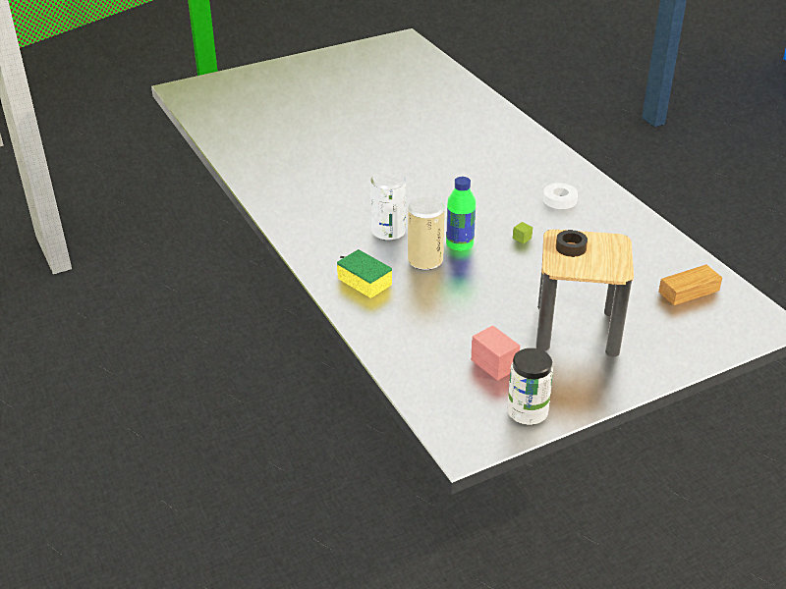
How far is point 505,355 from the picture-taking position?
1675 mm

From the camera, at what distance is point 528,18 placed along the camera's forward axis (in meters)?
4.859

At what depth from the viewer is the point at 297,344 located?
118.98 inches

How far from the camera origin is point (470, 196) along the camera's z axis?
1.928m

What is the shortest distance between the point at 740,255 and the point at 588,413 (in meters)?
1.927

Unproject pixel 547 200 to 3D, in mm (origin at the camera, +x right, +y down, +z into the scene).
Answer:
(310, -188, 2102)

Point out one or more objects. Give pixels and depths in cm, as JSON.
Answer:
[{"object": "block", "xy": [493, 351], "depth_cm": 167.5}, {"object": "cube", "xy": [523, 233], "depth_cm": 198.8}]

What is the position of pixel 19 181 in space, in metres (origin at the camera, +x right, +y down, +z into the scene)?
(-1.334, -0.405, 3.739)

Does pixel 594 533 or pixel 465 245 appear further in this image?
pixel 594 533

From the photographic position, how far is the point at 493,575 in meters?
2.377

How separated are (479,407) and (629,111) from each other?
108.70 inches

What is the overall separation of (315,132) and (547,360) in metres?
0.997

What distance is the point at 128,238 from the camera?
11.327 ft

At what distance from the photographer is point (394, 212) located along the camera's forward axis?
6.469 feet

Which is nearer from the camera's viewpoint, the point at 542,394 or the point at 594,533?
the point at 542,394

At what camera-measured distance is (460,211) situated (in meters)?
1.932

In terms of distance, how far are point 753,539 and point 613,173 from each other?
1.653m

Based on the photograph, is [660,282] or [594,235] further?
[660,282]
